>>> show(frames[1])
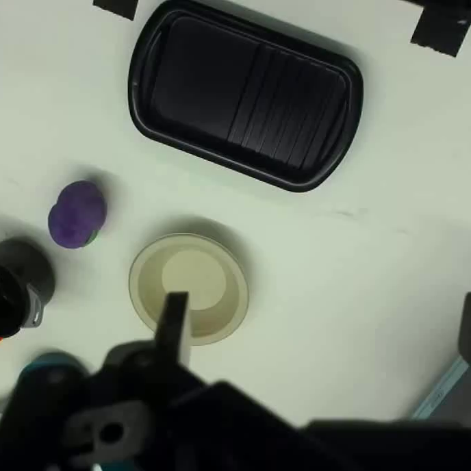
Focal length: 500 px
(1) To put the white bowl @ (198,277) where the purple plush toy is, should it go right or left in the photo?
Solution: left
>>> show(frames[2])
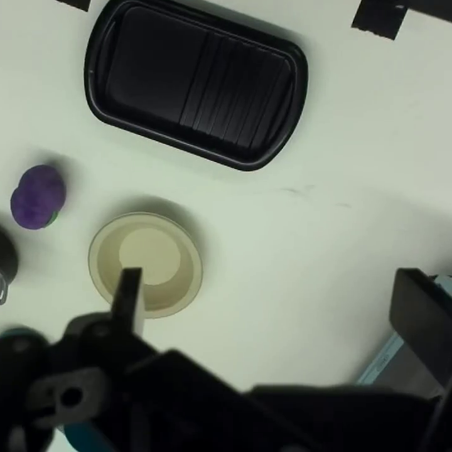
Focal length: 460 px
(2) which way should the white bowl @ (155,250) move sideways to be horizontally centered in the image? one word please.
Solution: right
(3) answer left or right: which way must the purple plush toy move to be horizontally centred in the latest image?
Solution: right
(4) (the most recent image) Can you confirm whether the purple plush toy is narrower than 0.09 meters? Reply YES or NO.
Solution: YES
